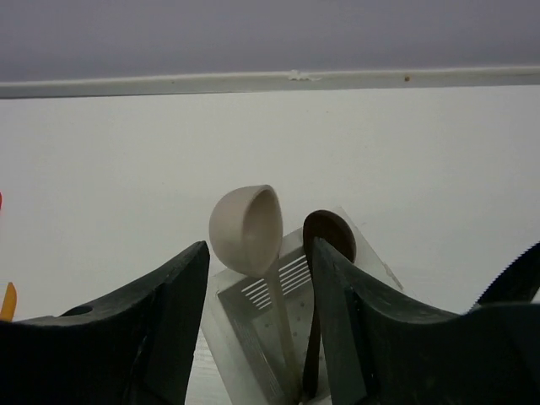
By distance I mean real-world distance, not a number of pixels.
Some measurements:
How far do you reckon pixel column 310, row 353 is from pixel column 83, row 189?
33.8 cm
Please tell me the depth of the beige spoon as seen from the camera. If it isn't there, say "skip".
16.3 cm
